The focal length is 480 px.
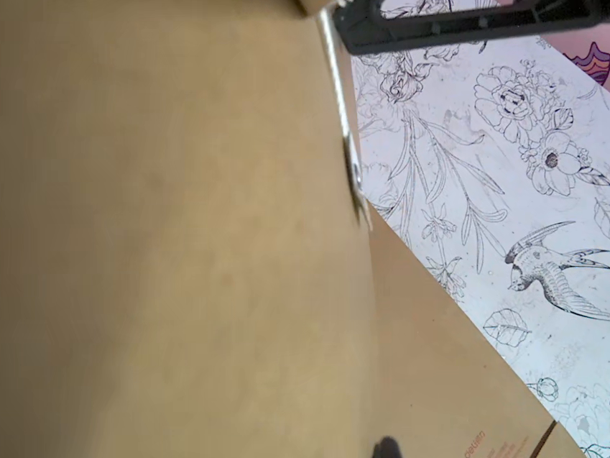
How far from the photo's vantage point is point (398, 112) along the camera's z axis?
0.520 m

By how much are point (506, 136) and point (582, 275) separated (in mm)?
166

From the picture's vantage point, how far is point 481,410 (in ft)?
1.343

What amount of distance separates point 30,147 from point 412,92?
53.3 cm

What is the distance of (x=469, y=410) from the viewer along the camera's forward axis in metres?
0.408

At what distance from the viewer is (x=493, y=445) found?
0.400 m

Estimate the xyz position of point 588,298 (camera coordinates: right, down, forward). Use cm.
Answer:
(29.3, 6.7, 47.0)

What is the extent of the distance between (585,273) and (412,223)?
19.6 centimetres

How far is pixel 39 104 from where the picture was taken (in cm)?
4.3

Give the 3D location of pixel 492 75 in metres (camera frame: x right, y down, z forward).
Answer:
(0.236, -0.180, 0.570)

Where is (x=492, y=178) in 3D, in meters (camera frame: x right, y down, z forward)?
(0.207, -0.052, 0.507)

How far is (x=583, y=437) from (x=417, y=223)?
232 mm

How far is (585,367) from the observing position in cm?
44.1

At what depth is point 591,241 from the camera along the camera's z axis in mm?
498

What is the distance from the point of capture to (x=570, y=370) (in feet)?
1.435

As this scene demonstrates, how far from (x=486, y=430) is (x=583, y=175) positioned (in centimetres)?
30.9

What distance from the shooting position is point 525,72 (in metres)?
0.582
